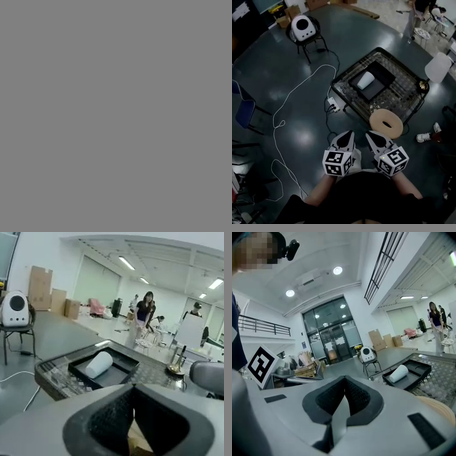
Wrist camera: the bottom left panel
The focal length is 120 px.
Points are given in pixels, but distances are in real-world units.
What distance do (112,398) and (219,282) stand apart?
160.88 inches

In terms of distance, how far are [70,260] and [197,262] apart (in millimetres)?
4066

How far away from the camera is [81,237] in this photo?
285.5 centimetres

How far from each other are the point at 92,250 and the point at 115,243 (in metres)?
1.533

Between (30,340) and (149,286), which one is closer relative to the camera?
(30,340)

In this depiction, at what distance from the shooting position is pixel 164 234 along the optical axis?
5.464 feet

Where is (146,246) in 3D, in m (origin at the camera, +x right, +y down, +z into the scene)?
(0.877, -2.666, 2.680)

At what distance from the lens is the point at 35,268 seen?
111.24 inches

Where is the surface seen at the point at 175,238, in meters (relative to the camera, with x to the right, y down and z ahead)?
(1.129, -1.926, 1.585)

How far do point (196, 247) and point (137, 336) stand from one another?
2224 mm

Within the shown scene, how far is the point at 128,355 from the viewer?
847mm

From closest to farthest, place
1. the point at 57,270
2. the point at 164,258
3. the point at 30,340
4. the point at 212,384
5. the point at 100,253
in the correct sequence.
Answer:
1. the point at 212,384
2. the point at 30,340
3. the point at 164,258
4. the point at 57,270
5. the point at 100,253

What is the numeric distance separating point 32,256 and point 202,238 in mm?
4124

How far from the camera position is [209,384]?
89 millimetres

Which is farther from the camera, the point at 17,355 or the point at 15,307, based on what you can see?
the point at 17,355

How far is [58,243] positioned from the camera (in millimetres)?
3069

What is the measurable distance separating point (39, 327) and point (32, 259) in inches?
82.20

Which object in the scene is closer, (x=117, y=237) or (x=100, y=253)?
(x=117, y=237)

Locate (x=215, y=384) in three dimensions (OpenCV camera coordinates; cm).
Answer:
(8.6, 3.8, 8.5)

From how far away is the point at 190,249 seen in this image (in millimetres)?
1817

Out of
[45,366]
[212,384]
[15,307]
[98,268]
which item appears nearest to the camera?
[212,384]

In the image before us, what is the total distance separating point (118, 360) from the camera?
2.242 ft

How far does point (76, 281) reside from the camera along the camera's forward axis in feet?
14.477
